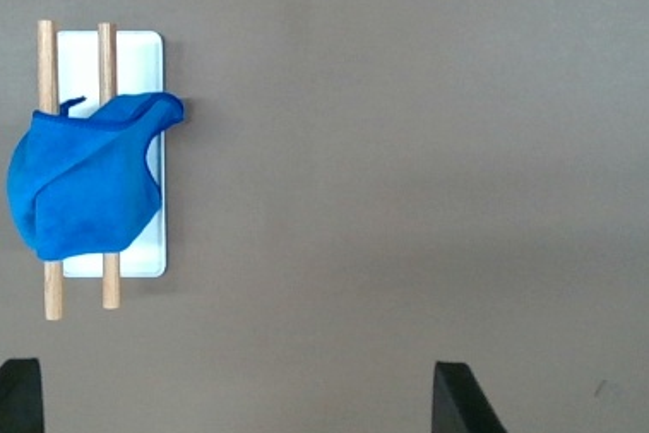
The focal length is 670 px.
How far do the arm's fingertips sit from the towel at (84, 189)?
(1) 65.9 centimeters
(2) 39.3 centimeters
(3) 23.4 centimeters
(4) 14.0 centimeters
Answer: (2)
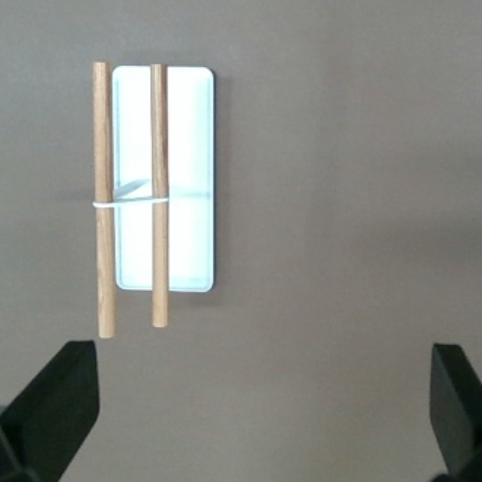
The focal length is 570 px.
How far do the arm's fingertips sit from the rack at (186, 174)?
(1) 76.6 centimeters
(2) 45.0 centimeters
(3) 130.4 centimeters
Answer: (2)
